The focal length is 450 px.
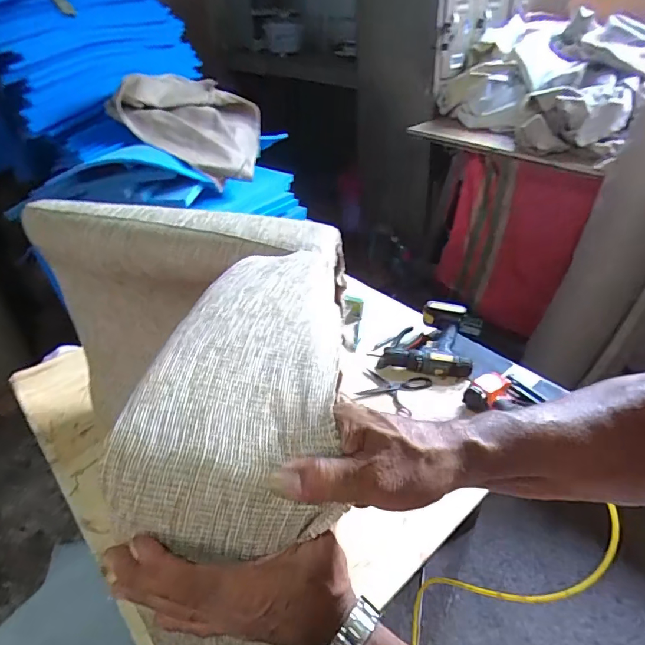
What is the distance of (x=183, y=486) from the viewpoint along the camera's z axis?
0.30 metres

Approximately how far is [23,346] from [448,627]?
1734 mm

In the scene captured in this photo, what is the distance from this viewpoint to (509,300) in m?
1.86

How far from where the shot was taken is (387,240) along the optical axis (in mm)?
2147

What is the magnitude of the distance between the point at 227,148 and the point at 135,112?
0.28m

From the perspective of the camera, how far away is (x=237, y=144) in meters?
1.47

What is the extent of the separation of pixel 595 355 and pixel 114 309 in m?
1.39

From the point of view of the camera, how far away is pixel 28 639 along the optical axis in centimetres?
100.9

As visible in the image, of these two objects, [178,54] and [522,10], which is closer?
[178,54]

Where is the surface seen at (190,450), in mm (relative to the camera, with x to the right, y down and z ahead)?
(-91, 87, 307)

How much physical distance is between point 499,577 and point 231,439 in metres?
1.17

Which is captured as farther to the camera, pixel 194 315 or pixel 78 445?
pixel 78 445

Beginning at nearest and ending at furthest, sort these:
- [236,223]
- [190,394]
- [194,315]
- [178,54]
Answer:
[190,394], [194,315], [236,223], [178,54]

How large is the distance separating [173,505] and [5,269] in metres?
1.78

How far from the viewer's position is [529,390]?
3.305 ft

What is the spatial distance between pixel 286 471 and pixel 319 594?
0.342 ft

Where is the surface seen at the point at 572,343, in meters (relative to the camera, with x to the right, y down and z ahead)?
(0.793, 0.066, 1.424)

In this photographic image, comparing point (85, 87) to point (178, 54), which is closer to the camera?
point (85, 87)

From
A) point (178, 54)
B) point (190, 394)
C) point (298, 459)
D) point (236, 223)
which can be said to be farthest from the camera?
point (178, 54)

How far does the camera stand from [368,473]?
0.868 ft

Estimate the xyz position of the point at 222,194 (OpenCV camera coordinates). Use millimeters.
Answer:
(-319, -408, 1432)

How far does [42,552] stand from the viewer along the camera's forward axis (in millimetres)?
1220

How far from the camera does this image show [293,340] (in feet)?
1.32
